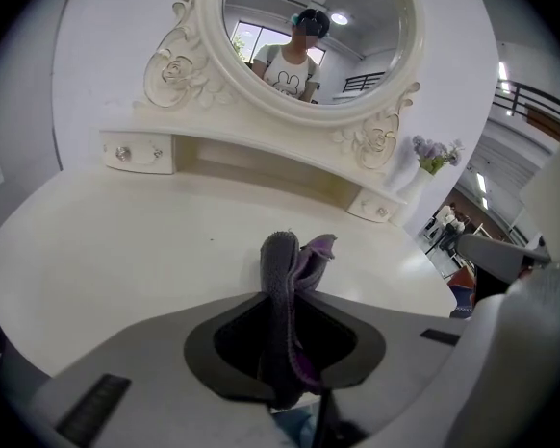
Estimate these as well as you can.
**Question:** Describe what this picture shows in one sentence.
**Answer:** A gripper holds a folded dark grey and purple cloth over a cream-white dressing table with small drawers and an ornate mirror, in which a person wearing a headset is reflected.

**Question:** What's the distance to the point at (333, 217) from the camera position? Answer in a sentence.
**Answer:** The point at (333, 217) sits about 0.298 m away.

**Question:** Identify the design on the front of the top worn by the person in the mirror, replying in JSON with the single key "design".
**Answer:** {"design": "cartoon rabbit face"}

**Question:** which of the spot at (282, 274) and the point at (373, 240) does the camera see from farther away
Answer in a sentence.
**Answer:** That would be the point at (373, 240).

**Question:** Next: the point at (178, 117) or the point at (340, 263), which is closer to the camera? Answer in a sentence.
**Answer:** Pretty sure it's the point at (340, 263).

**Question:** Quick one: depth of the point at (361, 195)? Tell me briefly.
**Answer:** Close to 0.308 m.

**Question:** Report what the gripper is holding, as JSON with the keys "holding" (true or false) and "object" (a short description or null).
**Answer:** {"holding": true, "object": "folded dark grey and purple cloth"}

